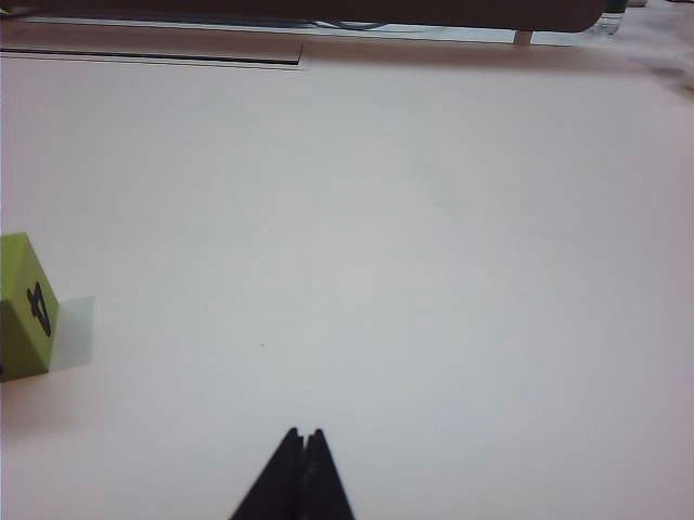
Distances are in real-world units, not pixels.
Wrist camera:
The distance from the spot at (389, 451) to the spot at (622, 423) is 11 cm.
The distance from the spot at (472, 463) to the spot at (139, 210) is 27 cm.
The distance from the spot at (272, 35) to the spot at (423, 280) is 53 cm.
